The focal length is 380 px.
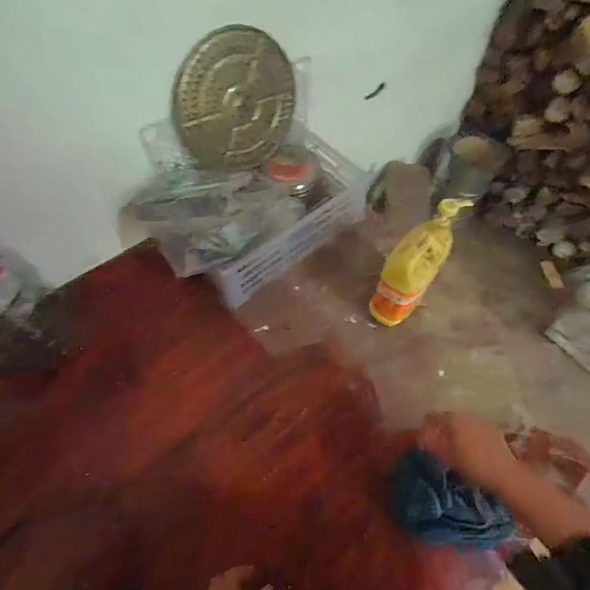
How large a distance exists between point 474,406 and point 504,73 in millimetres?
1173

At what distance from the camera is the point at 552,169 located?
133.8cm

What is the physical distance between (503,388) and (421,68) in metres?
1.197

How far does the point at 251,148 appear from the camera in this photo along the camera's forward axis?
0.824m

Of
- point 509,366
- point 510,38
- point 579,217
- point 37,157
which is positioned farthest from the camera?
point 579,217

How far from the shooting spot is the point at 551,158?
4.328 feet

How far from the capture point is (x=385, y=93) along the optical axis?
4.626ft

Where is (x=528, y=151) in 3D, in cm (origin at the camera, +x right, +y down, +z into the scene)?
(83.0, -50.9, 135.3)

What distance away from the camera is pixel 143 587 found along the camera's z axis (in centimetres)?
54.2

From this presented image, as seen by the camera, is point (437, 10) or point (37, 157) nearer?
point (37, 157)

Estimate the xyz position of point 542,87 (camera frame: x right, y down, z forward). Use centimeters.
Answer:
(78.7, -65.9, 120.9)

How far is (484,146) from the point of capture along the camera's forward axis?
1341mm

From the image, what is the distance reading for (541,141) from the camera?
4.283ft

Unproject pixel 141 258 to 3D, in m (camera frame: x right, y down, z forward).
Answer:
(-0.343, -0.082, 0.853)

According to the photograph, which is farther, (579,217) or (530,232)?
(530,232)

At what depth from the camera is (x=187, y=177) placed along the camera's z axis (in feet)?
2.588

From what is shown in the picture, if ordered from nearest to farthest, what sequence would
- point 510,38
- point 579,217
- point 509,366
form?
point 509,366, point 510,38, point 579,217

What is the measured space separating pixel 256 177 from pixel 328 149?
179 mm

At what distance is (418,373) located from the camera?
0.773 m

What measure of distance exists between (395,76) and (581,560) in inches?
57.89

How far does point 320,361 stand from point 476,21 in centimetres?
130.6

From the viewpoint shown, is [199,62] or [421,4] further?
[421,4]

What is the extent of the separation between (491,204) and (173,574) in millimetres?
1582
